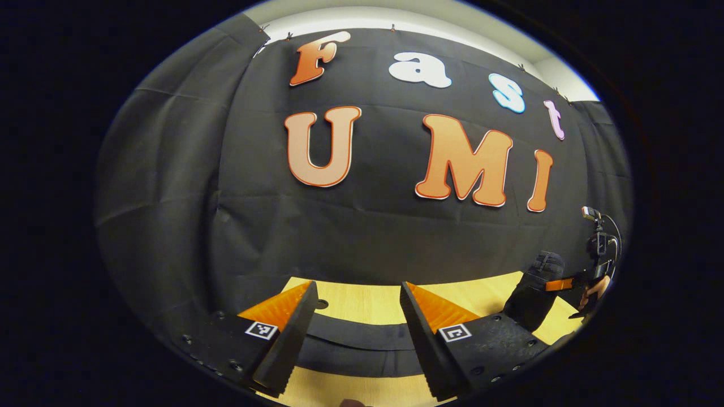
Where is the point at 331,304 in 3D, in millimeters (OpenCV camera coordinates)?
(-95, 348, 497)

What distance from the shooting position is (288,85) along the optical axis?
54.3 cm

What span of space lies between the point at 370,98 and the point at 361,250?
0.610m

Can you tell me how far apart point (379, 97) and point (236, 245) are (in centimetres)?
84.6

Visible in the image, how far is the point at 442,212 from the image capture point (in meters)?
0.580

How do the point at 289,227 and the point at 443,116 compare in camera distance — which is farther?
the point at 289,227

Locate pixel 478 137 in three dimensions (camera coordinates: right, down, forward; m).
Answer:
(0.415, -0.285, 0.500)

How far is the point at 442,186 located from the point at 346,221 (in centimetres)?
35.2

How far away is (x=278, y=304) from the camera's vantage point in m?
0.102

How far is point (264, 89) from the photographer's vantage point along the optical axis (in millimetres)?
519

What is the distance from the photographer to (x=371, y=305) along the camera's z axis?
51.0 centimetres

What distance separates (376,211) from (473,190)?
359 millimetres

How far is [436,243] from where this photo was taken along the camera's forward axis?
61.2cm

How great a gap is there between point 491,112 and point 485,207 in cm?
43.4

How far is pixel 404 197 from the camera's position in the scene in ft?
1.894

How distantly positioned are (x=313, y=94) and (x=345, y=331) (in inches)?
34.12

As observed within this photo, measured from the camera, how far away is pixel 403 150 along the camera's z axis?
541 mm

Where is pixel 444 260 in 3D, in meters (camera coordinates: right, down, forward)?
(0.326, 0.233, 0.629)

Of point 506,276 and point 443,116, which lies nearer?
point 443,116

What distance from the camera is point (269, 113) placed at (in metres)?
0.556
